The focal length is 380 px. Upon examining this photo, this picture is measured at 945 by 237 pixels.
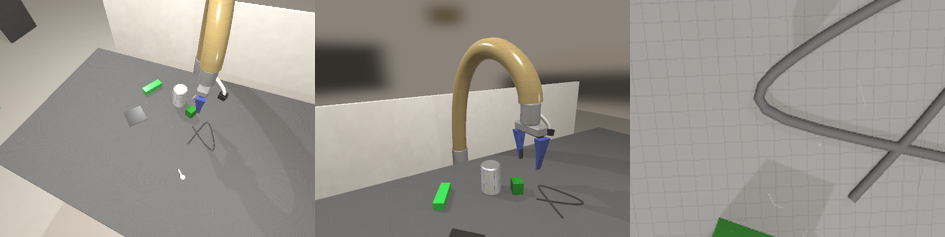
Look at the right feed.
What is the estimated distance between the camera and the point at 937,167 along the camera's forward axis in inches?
8.73

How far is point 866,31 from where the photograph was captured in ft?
0.68

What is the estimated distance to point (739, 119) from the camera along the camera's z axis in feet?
0.69

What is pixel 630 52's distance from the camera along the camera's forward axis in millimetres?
203

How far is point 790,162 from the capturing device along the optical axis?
0.22 metres

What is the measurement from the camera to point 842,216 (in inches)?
8.78

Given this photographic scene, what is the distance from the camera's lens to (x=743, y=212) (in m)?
0.22

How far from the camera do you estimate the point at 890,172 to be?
0.724ft

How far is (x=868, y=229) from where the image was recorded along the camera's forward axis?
8.87 inches
